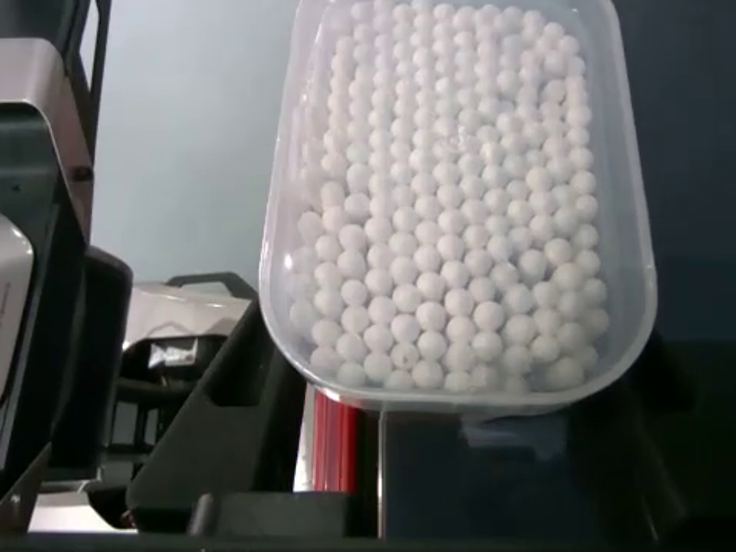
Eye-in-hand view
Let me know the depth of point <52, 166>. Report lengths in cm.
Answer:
33.5 cm.
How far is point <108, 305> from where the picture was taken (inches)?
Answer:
15.7 in.
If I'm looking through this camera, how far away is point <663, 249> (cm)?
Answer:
15.3 cm.
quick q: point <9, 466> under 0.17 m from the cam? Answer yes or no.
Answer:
No.
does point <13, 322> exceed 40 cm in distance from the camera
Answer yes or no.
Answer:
No.
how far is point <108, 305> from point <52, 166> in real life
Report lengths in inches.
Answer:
4.5 in.
